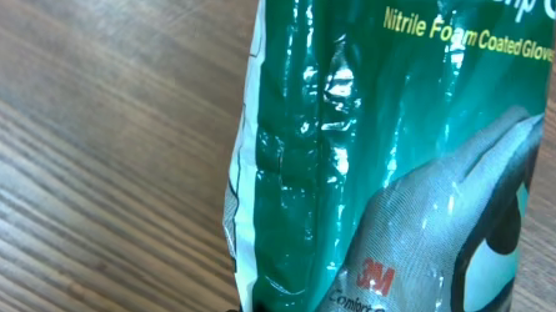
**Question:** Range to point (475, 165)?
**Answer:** Estimated at 9.3 centimeters.

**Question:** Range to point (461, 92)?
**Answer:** Estimated at 9.2 centimeters.

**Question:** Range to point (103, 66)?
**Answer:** Estimated at 15.6 centimeters.

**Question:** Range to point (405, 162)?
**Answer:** Estimated at 9.1 centimeters.

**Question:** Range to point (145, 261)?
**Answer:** Estimated at 16.6 centimeters.

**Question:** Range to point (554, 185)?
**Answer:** Estimated at 16.3 centimeters.

